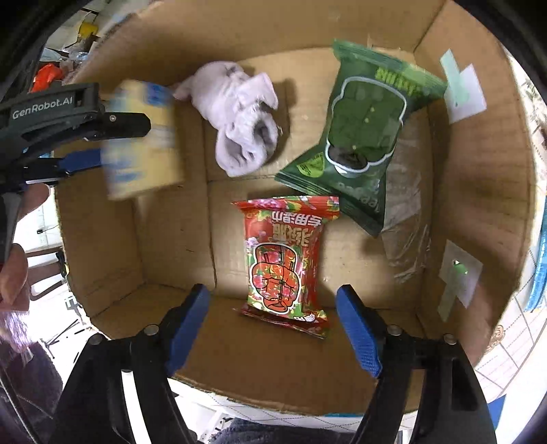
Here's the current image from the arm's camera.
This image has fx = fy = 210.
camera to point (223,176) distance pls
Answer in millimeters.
174
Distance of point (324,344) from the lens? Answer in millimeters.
141
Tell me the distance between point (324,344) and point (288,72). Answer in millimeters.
218
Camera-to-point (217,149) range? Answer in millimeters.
135
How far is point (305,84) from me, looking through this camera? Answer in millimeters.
136
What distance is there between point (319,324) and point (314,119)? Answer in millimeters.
161
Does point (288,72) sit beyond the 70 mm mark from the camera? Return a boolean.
true
